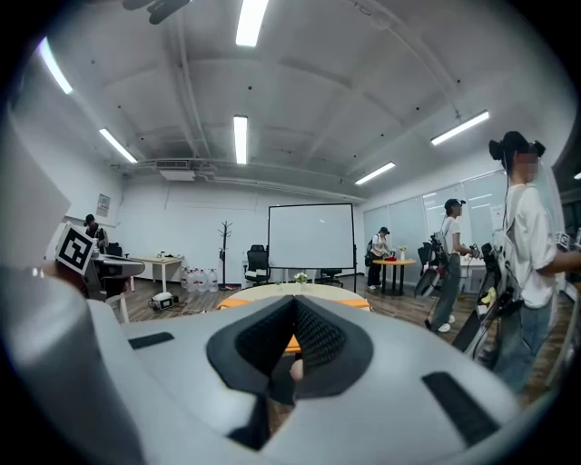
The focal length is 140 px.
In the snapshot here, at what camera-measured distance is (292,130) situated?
2.751m

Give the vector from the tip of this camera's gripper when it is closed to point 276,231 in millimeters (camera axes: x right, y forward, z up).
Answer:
(-266, 1825, 39)

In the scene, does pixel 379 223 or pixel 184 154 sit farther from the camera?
pixel 379 223

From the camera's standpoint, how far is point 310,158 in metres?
3.840

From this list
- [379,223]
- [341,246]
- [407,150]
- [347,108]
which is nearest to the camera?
[341,246]

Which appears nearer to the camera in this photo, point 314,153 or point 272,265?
point 272,265

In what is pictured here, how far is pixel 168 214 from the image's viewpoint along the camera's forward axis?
3002mm

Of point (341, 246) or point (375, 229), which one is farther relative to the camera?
point (375, 229)

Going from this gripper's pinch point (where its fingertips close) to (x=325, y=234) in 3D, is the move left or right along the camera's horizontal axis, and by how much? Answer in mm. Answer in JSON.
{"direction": "right", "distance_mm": 411}

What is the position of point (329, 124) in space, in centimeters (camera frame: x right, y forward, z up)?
(72.9, 250.9, 230.0)

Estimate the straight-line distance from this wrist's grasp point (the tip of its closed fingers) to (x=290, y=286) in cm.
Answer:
126.9

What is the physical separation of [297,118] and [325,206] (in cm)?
214.2

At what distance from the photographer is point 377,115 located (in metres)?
2.080

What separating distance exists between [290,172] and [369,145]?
2392 millimetres

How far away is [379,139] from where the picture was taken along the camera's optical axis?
2717mm

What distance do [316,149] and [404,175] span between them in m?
2.643

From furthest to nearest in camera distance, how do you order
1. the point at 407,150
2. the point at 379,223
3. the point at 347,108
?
the point at 379,223 → the point at 407,150 → the point at 347,108

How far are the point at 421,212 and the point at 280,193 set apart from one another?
3.964 m

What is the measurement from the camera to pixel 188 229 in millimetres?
3139

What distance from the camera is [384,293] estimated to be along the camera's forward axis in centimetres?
264.2

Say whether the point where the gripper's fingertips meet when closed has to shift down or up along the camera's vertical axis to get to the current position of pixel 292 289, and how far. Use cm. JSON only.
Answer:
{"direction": "down", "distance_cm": 49.0}

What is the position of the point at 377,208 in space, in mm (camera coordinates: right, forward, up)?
(2737, 4170, 730)

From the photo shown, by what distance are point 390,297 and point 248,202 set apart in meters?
4.267

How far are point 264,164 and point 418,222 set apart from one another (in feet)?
13.405

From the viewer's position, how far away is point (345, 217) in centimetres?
180.5

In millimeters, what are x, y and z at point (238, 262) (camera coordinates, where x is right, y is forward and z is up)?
(-1514, 3401, -866)

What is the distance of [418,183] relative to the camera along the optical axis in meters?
2.788
